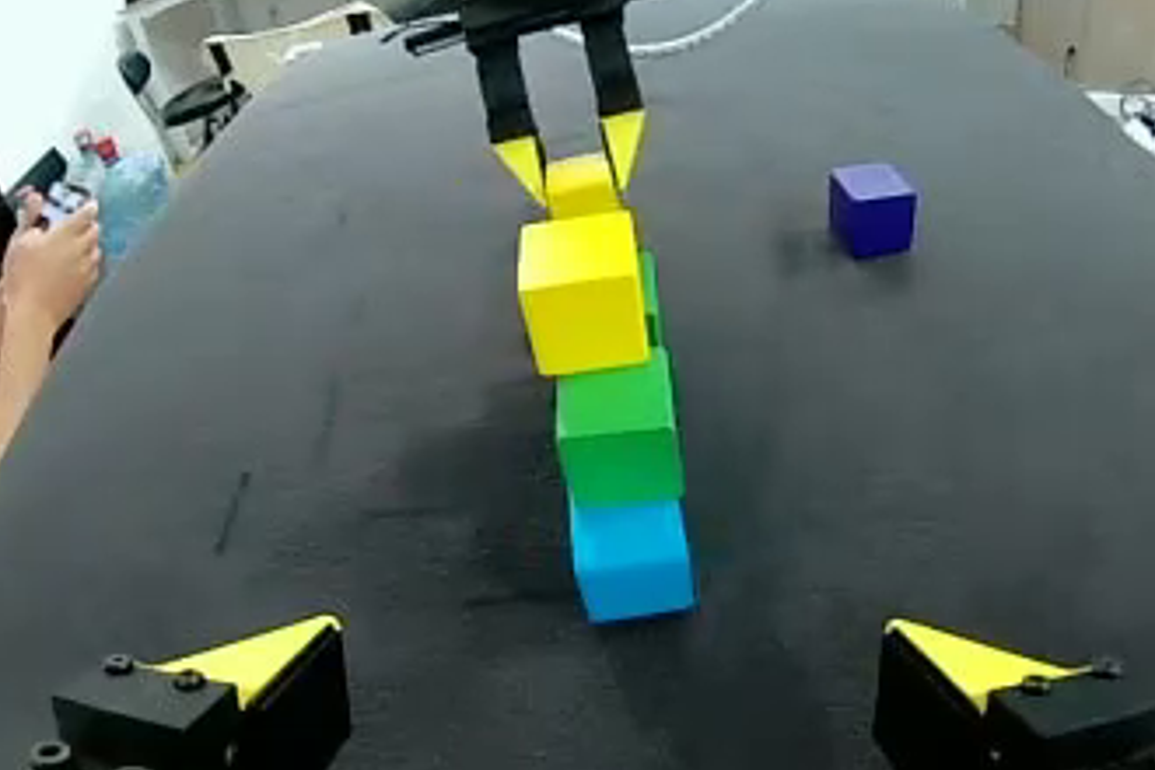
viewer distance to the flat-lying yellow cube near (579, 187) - 21.4cm.
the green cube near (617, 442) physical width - 3.0cm.
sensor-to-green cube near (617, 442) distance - 18.5cm.
